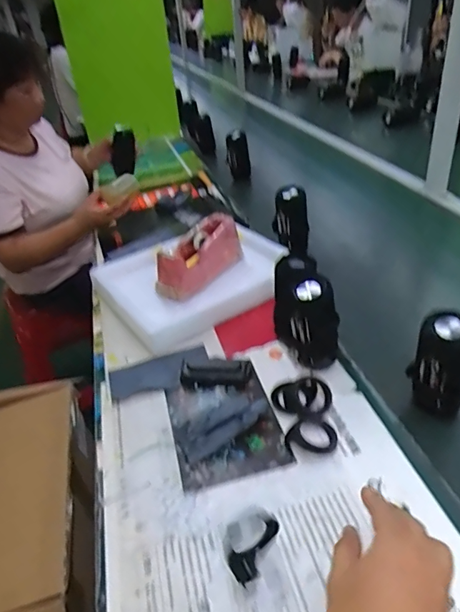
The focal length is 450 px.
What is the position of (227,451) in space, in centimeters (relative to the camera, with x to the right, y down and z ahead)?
(-0.3, 19.0, 59.3)

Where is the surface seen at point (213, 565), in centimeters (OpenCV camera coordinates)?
(-1.8, 27.1, 47.4)

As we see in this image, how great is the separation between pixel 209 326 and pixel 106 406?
0.747 ft

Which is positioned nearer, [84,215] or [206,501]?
[206,501]

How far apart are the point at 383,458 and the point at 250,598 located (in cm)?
23.0

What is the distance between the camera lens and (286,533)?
1.634 ft

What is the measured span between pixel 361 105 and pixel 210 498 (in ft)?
7.317

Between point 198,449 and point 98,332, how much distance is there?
1.172 ft

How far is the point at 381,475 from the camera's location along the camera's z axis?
21.47 inches

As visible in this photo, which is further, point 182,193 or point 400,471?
point 182,193

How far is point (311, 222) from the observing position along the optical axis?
1138mm

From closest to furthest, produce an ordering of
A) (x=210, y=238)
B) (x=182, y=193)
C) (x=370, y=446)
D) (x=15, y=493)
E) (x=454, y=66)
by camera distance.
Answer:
(x=370, y=446)
(x=15, y=493)
(x=210, y=238)
(x=454, y=66)
(x=182, y=193)

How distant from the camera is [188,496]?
21.54 inches

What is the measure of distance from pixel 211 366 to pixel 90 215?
642 mm

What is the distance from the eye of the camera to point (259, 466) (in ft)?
1.897

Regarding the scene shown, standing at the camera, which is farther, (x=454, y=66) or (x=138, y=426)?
(x=454, y=66)

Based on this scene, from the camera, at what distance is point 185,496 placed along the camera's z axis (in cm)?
54.7

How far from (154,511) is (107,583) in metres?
0.085

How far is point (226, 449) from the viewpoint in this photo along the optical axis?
59.3 cm

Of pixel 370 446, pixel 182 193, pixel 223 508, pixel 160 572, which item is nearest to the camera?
pixel 160 572

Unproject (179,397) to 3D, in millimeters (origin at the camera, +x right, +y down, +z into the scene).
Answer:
(-76, 139, 689)

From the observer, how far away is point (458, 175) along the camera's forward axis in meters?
1.890

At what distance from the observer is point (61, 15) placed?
148.4 centimetres
